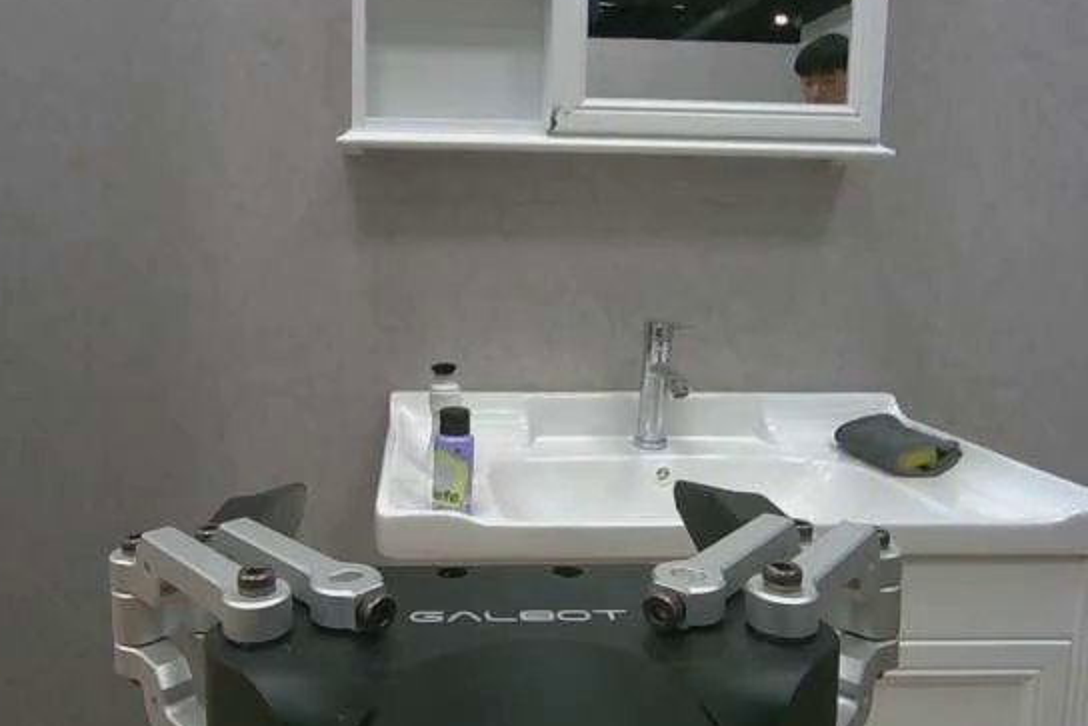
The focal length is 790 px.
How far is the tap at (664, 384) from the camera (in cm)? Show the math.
Real size ≈ 19.1 cm
Edge pixels: (658, 448), (670, 323)
Apparent size = √((670 − 658)² + (448 − 323)²) = 126 px
Distance = focal length × real size / apparent size = 790 × 19.1 / 126 = 119.8 cm
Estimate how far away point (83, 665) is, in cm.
124.6
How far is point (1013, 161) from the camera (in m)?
1.24
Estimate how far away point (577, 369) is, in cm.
123.4
